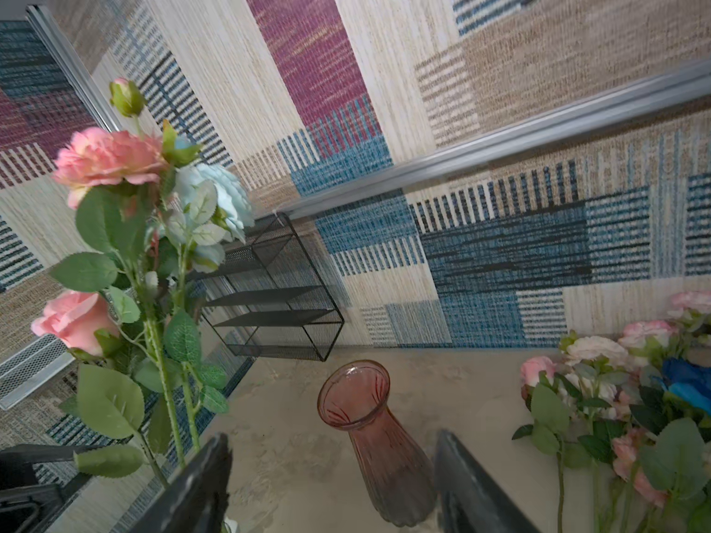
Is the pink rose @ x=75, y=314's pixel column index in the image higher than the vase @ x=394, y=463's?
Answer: no
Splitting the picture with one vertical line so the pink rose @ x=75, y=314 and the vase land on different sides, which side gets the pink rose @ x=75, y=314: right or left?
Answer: left
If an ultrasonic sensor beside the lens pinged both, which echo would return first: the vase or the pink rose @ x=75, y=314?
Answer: the pink rose
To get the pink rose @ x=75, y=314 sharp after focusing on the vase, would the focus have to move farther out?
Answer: no
